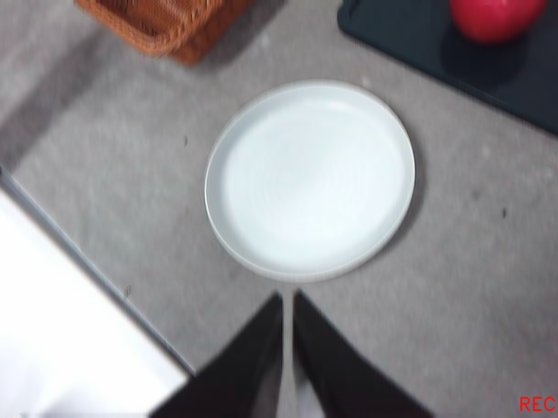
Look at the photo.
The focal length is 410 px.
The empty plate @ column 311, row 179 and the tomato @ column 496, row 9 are 19.8 cm apart.
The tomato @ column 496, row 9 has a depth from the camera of 32.1 cm.
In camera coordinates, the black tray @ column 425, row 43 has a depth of 38.6 cm.
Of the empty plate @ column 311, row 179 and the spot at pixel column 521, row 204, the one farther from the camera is the empty plate @ column 311, row 179.
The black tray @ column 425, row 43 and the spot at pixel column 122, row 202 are 33.4 cm apart.
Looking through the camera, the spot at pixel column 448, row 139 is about 35.4 cm away.
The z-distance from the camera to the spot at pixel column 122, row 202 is 42.3 cm.
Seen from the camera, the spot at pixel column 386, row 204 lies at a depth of 34.5 cm.
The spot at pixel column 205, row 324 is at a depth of 35.6 cm.
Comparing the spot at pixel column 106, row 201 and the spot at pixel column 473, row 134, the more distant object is the spot at pixel column 106, row 201.
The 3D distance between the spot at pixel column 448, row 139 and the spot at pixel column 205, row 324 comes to 26.2 cm.
